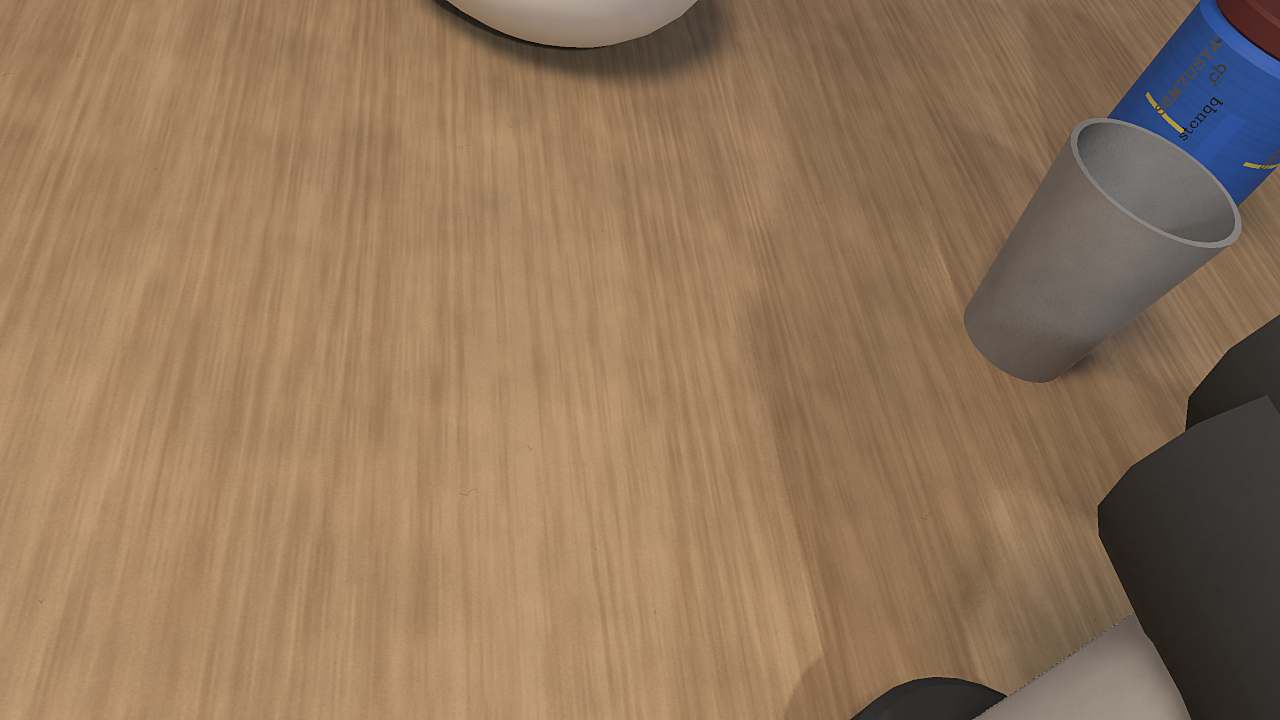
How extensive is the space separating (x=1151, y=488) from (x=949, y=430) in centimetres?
24.1

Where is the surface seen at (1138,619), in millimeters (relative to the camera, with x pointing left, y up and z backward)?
(-109, -57, -219)

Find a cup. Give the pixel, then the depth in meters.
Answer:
(1097, 248), 0.411 meters

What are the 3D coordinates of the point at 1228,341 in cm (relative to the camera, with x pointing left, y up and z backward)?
(-32.3, 1.0, -55.1)

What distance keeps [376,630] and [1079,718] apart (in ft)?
0.649

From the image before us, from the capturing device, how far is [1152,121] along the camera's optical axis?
20.88 inches

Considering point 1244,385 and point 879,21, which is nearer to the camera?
point 1244,385

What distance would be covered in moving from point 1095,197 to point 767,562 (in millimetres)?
197

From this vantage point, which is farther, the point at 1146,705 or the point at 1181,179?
the point at 1181,179

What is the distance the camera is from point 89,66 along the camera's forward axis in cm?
42.3

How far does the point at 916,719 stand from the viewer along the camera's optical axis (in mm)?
305

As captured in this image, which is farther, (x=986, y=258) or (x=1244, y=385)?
(x=986, y=258)

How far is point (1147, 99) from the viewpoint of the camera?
53.4cm

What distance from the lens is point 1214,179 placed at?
1.430ft

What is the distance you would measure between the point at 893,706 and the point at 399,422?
190mm

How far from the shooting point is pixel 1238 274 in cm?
60.0

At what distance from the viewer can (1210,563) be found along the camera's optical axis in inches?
7.42

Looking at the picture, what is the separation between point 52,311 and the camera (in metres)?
0.345
